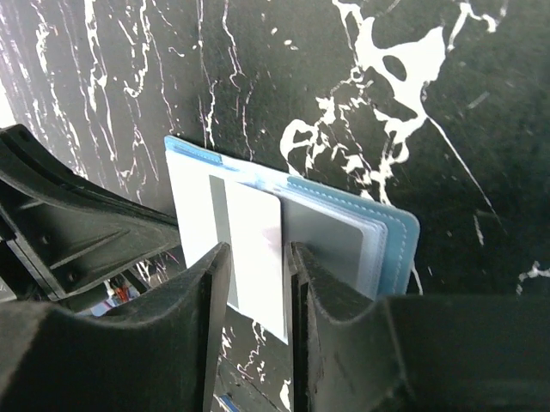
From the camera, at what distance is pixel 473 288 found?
0.358ft

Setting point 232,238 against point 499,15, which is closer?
point 499,15

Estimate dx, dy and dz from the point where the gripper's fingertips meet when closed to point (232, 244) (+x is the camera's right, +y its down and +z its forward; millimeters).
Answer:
(-16, 2, 36)

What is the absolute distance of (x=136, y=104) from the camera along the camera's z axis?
22.2cm

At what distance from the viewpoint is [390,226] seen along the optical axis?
0.119 metres

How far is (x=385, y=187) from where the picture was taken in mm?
118

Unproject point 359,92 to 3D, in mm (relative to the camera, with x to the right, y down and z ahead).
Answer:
(28, -39, 111)

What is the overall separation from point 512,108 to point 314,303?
70 millimetres

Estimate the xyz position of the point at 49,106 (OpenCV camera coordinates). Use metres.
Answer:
(-0.247, -0.113, 0.366)

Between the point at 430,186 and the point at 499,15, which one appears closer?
the point at 499,15

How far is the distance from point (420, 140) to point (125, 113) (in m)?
0.210

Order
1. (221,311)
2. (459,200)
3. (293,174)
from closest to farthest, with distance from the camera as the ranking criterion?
(459,200), (221,311), (293,174)

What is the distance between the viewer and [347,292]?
0.289 ft

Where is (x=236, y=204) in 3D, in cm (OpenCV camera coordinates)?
(-2.0, -0.2, 17.0)

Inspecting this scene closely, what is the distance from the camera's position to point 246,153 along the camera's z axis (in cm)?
16.3

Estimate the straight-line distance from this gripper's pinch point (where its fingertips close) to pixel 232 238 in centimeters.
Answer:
3.7

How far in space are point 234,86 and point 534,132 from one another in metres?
0.113

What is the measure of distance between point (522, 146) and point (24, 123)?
1.962 ft

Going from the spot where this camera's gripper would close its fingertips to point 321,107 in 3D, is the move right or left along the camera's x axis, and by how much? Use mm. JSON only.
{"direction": "right", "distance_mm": 25}

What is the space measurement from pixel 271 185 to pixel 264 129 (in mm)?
25

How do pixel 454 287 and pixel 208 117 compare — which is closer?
pixel 454 287

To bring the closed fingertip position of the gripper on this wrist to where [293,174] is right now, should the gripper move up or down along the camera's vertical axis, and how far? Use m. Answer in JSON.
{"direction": "up", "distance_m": 0.032}

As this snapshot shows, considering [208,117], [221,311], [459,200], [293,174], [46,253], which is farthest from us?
[46,253]

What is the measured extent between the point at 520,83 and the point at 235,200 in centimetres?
12.2

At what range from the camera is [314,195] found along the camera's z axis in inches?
5.44

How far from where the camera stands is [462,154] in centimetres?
9.6

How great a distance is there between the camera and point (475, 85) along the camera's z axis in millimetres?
88
